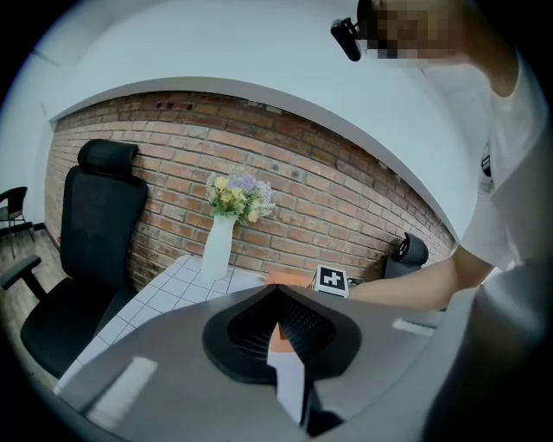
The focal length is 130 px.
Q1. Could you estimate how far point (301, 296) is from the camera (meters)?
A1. 0.083 m

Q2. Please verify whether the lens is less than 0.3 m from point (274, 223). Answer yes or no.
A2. no

